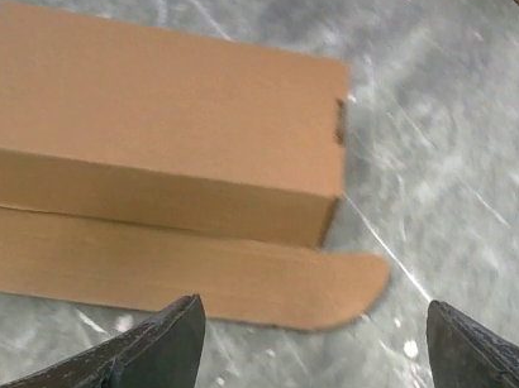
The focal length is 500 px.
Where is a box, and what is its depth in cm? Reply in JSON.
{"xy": [70, 113], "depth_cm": 22.2}
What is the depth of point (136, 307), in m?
0.235
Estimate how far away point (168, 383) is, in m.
0.118
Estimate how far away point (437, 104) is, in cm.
34.2
